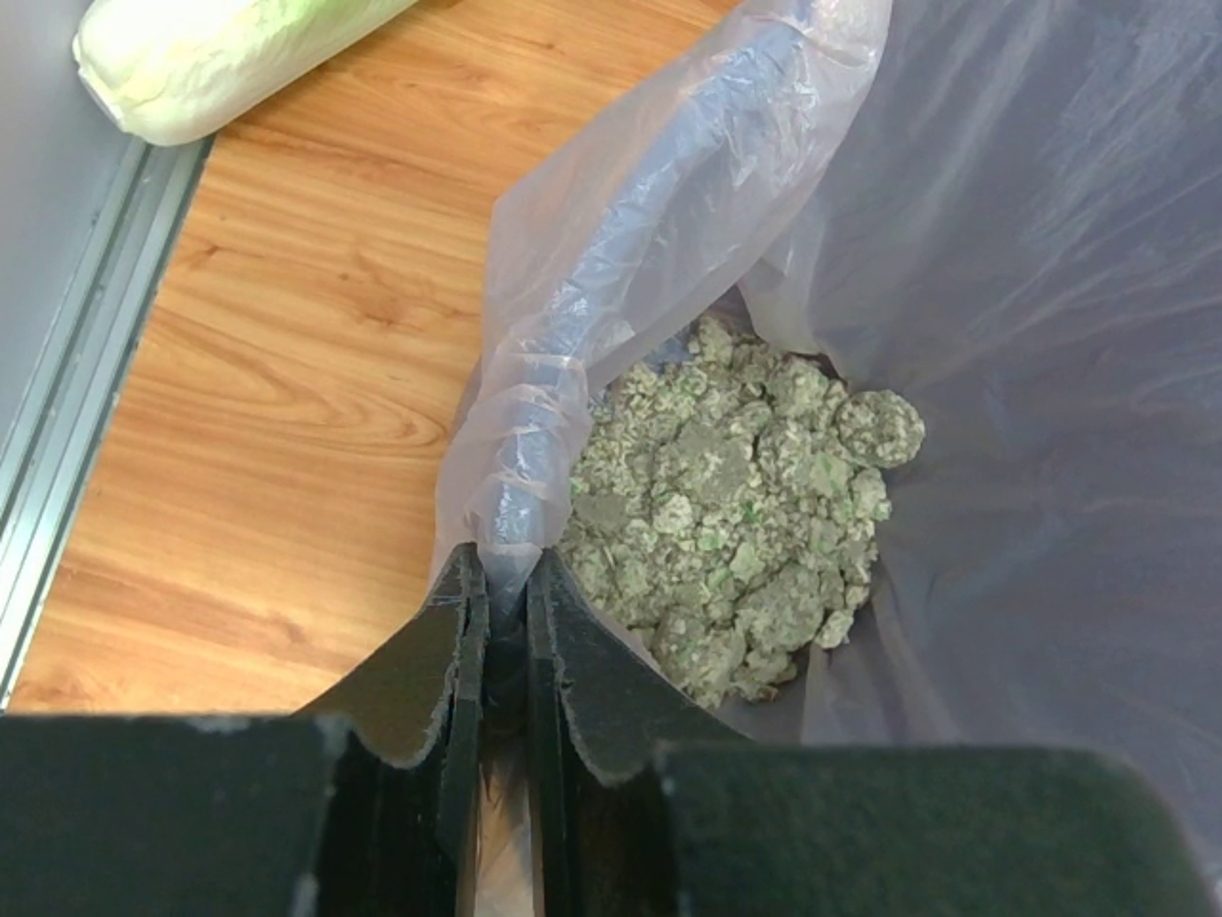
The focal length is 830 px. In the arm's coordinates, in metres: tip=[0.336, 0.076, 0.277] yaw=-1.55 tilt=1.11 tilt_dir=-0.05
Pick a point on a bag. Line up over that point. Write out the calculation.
Bag: at (650, 251)
Spot straight below the gripper: (429, 619)
Offset right in the picture ≈ 0.020 m
Offset up in the picture ≈ 0.051 m
Picture right, in the arm's axes = (cos(yaw), sin(yaw)) = (cos(-1.55), sin(-1.55)) = (0.021, -1.000)
Picture up, in the arm's axes = (-sin(yaw), cos(yaw)) = (1.000, 0.021)
Move = offset right × picture right + offset up × picture up = 0.020 × (0.021, -1.000) + 0.051 × (1.000, 0.021) = (0.051, -0.019) m
Goal = tip + move = (0.336, 0.076) + (0.051, -0.019) = (0.387, 0.057) m
Length of the move = √(0.051² + (-0.019)²) = 0.054 m
Lined up before moving (within 0.02 m)? 0.054 ≥ 0.02, so no
